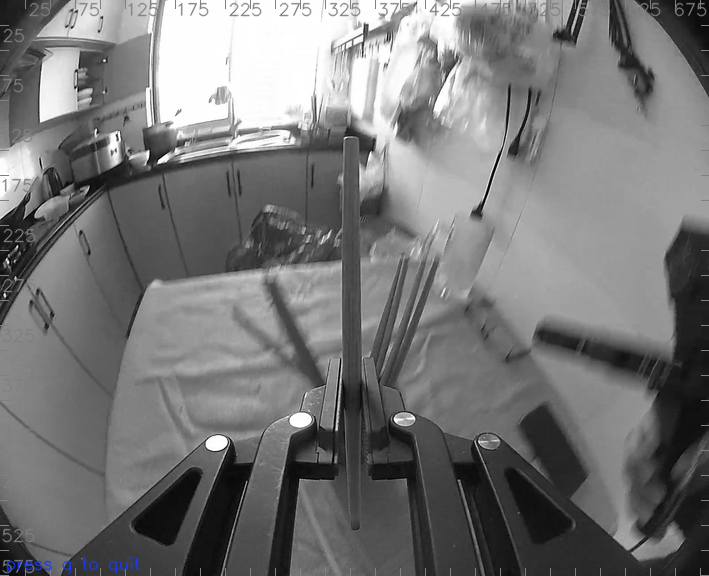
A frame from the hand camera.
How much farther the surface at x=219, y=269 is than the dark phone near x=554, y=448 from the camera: 117.8 centimeters.
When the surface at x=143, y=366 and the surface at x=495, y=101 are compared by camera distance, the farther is the surface at x=495, y=101.
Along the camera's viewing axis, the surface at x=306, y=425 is 7.6 centimeters out.
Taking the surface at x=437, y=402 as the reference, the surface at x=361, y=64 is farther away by 75.2 centimeters.
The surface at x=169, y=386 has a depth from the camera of 31.1 centimeters.
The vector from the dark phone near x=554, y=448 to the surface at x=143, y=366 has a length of 64.2 centimeters.
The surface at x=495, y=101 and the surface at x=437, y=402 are 66.8 centimeters apart.
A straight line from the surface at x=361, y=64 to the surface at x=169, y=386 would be 164.2 centimeters long.
